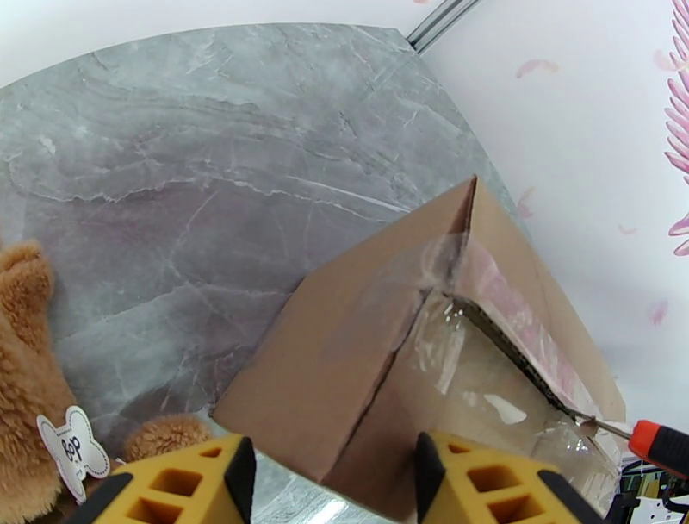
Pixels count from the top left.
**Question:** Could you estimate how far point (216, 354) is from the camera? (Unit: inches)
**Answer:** 9.0 in

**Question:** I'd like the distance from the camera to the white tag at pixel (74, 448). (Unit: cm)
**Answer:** 10.4 cm

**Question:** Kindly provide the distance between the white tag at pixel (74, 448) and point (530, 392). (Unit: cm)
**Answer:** 18.3 cm

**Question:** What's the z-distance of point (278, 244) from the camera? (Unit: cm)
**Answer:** 27.6 cm

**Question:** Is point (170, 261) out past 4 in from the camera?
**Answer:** Yes

